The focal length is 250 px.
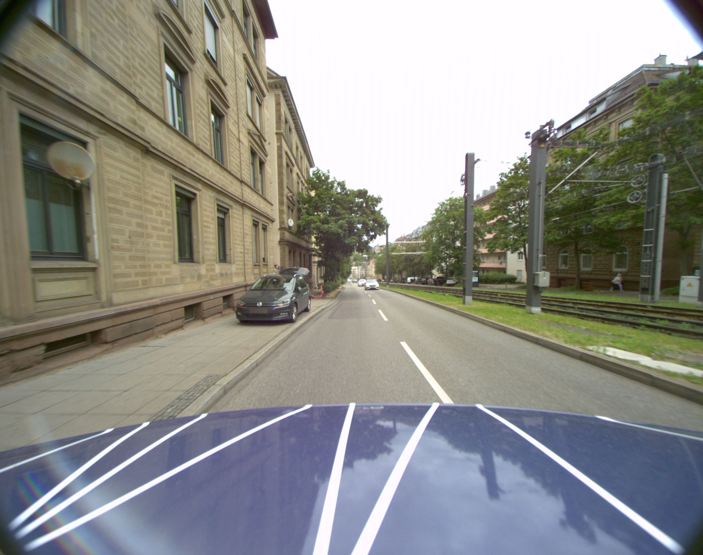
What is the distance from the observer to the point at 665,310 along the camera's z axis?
9.67 m

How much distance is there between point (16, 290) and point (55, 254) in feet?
3.51

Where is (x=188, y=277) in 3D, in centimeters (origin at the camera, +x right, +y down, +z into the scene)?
(-480, -8, 721)

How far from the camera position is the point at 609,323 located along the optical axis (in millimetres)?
8148

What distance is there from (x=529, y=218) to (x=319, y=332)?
8251mm

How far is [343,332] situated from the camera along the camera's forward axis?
25.1 feet

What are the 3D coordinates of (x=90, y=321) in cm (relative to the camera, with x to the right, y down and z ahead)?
(-464, 72, 437)

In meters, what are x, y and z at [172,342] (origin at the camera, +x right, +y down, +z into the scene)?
(-4.49, 1.54, 6.12)

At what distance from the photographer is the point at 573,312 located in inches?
400

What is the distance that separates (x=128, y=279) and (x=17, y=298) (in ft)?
5.71

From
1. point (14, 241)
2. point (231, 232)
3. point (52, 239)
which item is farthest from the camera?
point (231, 232)

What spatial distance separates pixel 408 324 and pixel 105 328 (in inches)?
316

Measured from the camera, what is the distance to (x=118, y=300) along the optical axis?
4917 millimetres

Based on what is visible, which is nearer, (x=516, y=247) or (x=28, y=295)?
(x=28, y=295)

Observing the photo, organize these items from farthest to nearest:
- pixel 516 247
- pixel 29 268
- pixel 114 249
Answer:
1. pixel 516 247
2. pixel 114 249
3. pixel 29 268

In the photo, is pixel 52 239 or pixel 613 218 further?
pixel 613 218

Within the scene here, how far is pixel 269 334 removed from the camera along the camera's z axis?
6992 mm

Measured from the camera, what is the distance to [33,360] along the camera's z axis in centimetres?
360

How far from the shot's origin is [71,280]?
4.20 meters

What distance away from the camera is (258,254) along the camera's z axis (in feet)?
42.6

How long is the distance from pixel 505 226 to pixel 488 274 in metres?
19.6

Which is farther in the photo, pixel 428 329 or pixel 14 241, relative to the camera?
pixel 428 329

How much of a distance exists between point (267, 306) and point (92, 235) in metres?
3.94
